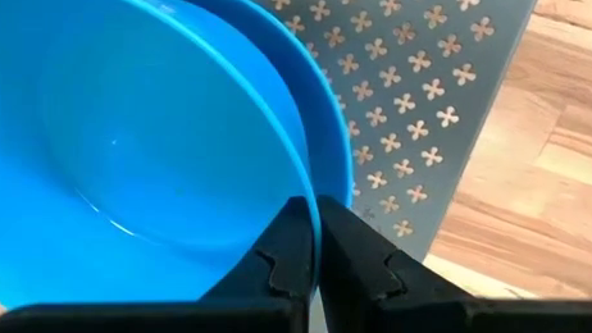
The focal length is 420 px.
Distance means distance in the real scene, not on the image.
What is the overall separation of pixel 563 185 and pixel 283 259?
275 mm

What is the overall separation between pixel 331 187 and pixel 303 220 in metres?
0.042

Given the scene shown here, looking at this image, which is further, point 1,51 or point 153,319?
point 1,51

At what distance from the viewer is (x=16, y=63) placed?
11.8cm

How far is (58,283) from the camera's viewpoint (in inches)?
5.38

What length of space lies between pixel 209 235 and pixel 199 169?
2.6cm

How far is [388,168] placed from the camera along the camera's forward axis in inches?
6.54

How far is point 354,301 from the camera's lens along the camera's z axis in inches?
2.70

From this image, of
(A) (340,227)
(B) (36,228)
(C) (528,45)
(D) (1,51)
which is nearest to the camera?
(A) (340,227)

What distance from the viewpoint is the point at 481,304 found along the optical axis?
0.121 ft

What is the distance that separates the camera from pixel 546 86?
0.872 feet

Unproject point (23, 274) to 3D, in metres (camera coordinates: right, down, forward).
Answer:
(-0.089, 0.035, 0.132)

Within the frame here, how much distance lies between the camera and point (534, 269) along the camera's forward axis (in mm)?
303

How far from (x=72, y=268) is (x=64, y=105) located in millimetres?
56

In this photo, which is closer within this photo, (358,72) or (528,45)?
(358,72)

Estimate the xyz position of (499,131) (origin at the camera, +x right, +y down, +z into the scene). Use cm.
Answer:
(13.3, -2.4, 28.1)

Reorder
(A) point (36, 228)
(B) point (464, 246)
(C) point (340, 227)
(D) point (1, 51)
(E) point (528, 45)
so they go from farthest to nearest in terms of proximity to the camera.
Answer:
(B) point (464, 246)
(E) point (528, 45)
(A) point (36, 228)
(D) point (1, 51)
(C) point (340, 227)

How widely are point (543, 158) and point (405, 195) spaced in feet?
0.536

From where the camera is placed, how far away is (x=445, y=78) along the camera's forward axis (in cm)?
15.1

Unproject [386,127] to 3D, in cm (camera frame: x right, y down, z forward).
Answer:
(3.4, -1.5, 16.2)

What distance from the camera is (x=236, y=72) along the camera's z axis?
0.256 feet

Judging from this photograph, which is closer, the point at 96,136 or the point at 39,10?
the point at 39,10

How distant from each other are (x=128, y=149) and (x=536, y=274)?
29.0 cm
